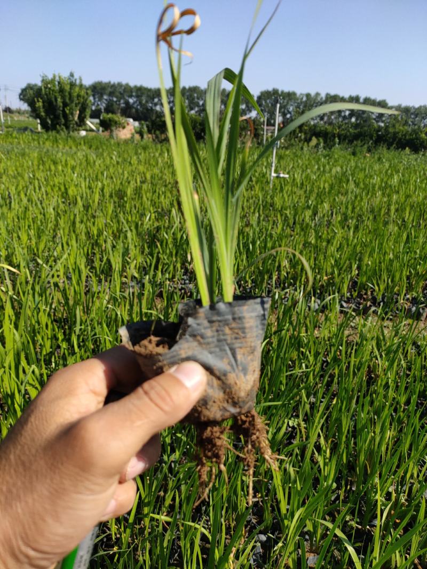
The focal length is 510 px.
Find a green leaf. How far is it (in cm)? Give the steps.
Location: (305, 119)
Opposite edges: (236, 193), (393, 109)
Size in pixels = sqrt((393 - 236)^2 + (193 - 109)^2) = 178 px
Actual size ≈ 10.0 cm
Distance = focal length * actual size / size in pixels = 510 * 10.0 / 178 = 28.7 cm
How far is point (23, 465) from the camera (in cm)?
25.9
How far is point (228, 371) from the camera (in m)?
0.287
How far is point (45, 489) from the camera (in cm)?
25.7
